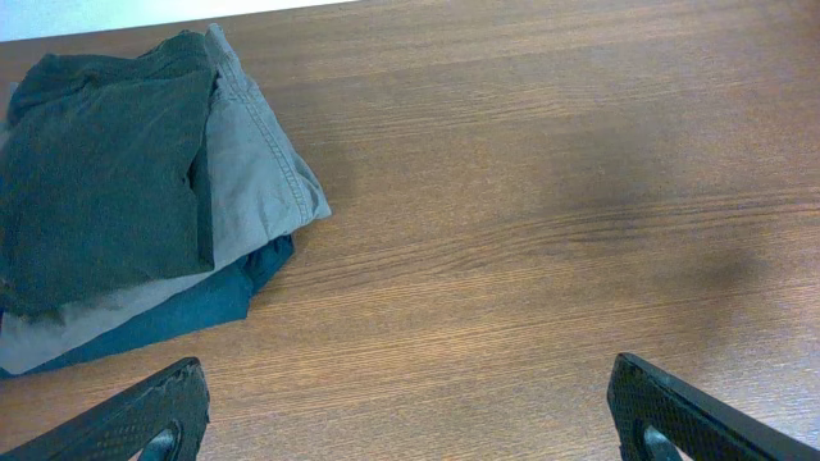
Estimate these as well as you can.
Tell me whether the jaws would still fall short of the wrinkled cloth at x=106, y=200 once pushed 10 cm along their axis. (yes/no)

yes

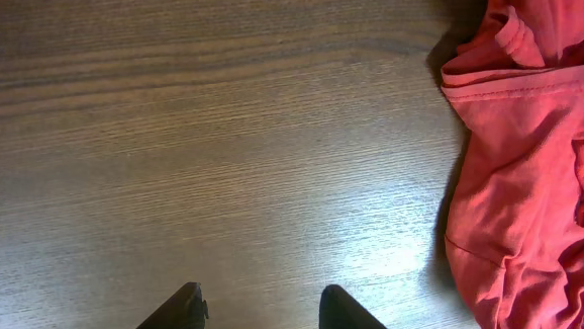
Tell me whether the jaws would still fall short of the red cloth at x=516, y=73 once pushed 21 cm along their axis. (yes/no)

no

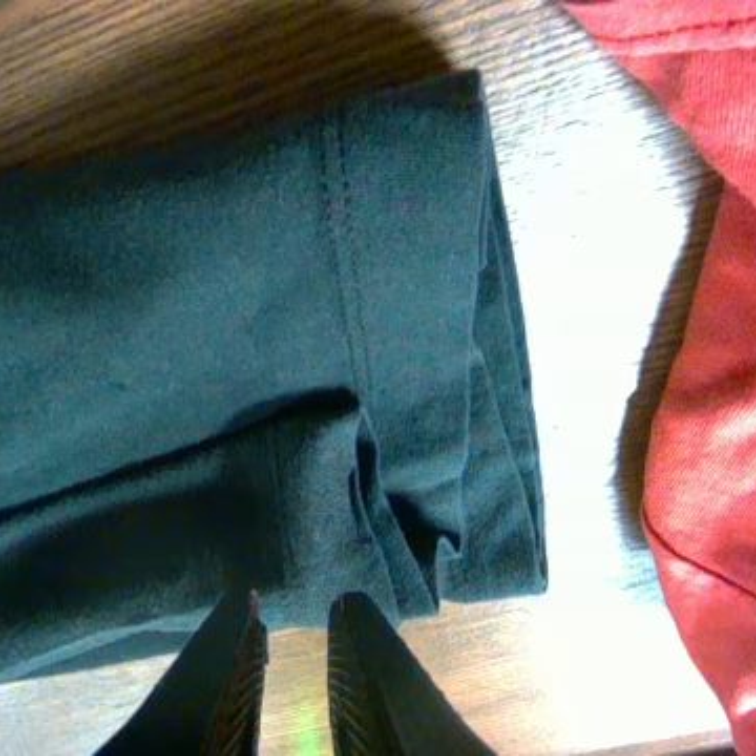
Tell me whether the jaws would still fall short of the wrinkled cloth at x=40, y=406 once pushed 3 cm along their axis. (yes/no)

yes

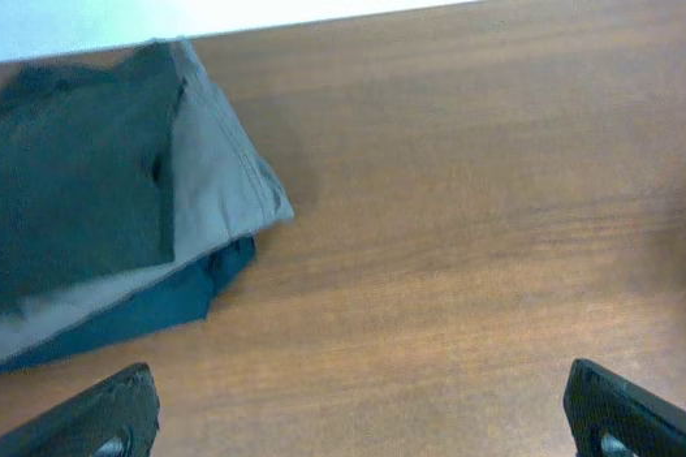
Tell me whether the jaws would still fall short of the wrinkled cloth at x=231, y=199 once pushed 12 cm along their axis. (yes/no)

yes

